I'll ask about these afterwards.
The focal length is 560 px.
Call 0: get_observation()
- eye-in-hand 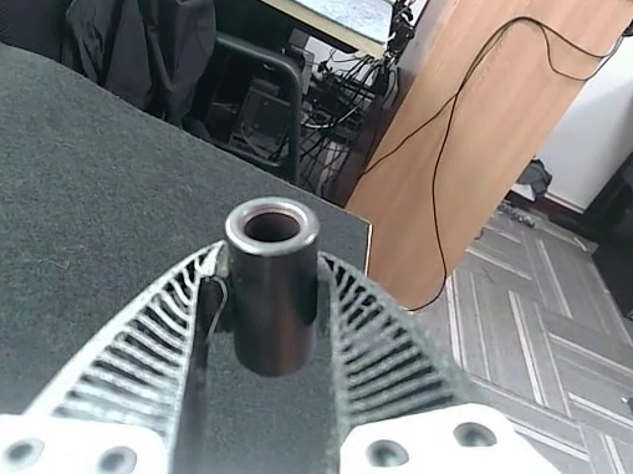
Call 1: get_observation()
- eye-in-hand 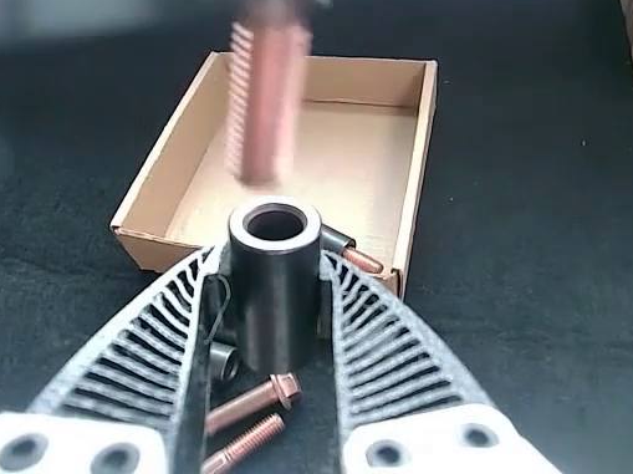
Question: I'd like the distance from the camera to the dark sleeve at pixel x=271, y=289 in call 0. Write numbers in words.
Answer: five inches

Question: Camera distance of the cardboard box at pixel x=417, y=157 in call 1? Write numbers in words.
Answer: twelve inches

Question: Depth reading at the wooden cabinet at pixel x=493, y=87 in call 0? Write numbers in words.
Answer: fifty-four inches

